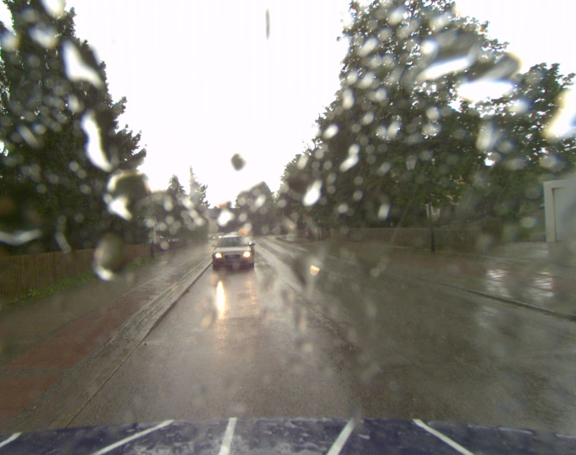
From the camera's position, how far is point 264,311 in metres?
7.36

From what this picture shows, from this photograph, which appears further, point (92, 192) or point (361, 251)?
point (361, 251)

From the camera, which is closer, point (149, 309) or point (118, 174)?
point (149, 309)

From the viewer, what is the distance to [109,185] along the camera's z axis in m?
12.6

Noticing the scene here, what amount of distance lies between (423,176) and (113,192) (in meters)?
15.8

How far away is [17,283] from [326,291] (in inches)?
292

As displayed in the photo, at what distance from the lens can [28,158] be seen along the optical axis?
37.8 ft

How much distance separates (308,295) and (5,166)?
9642 millimetres

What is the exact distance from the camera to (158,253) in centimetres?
2147

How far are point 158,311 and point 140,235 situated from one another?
38.9 feet

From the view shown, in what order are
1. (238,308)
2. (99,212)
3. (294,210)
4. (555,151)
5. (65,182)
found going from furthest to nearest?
1. (294,210)
2. (555,151)
3. (99,212)
4. (65,182)
5. (238,308)

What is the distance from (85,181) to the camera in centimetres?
1129

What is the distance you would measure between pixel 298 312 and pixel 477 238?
9.59m

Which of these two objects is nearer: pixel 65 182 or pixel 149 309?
pixel 149 309

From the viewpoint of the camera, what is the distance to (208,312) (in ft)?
24.1

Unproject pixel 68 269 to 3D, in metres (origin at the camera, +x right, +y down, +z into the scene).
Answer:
(-6.52, 1.25, 9.69)

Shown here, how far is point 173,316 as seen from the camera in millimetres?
6887

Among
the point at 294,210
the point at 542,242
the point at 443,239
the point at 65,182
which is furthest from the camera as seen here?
the point at 294,210

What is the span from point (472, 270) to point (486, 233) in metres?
6.35

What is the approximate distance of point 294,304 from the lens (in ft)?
26.5

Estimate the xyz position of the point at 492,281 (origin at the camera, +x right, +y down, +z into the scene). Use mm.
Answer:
(5167, 1412, 10225)

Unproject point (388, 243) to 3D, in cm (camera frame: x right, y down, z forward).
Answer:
(549, 97, 2181)

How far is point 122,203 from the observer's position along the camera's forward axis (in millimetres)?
12862
